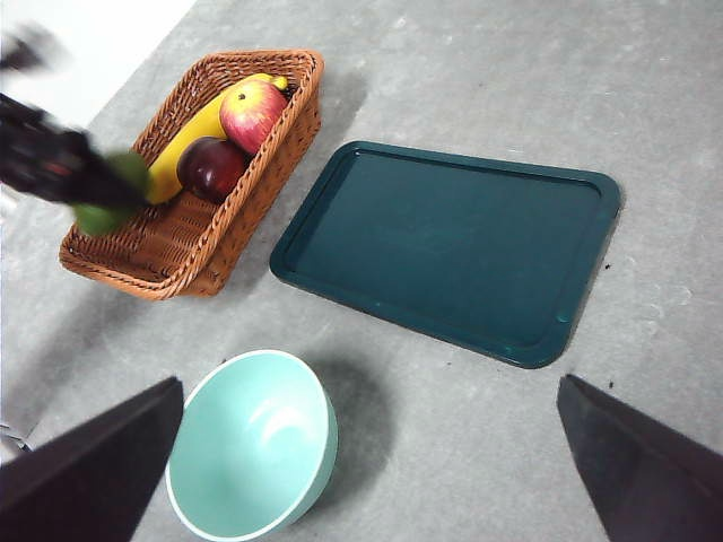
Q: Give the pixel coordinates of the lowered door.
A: I can't tell, because I don't see any lowered door.
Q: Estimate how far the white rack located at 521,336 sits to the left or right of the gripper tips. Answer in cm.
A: I can't see the white rack here.
